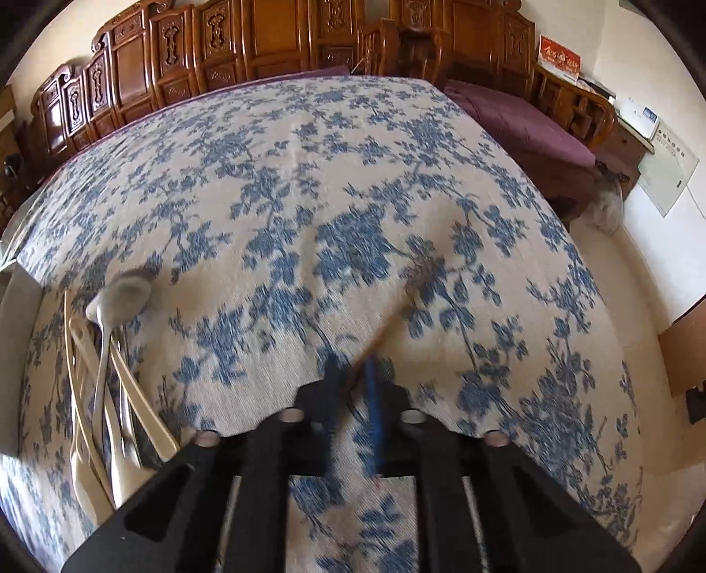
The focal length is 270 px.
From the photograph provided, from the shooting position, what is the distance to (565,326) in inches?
5.48

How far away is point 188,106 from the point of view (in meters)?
0.360

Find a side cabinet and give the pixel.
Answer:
[626, 132]

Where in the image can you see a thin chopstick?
[392,326]

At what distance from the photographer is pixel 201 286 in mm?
152

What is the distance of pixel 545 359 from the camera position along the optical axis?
129mm

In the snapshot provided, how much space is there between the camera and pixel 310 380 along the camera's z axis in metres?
0.125

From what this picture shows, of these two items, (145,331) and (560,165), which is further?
(560,165)

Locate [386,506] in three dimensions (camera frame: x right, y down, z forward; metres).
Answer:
(0.016, 0.093, 0.094)

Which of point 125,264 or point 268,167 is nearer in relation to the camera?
point 125,264

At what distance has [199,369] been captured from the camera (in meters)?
0.126

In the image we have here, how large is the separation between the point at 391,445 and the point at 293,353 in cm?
7.5

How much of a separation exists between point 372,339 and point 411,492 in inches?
3.12

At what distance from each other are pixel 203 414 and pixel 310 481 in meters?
0.062

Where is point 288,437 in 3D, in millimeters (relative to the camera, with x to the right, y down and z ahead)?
(-18, 41, 71)

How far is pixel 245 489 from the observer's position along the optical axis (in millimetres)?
49

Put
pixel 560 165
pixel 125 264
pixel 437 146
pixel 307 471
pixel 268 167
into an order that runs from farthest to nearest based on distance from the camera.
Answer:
pixel 560 165
pixel 437 146
pixel 268 167
pixel 125 264
pixel 307 471

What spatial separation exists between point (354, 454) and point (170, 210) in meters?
0.233

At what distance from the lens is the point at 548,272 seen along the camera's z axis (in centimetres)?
16.1
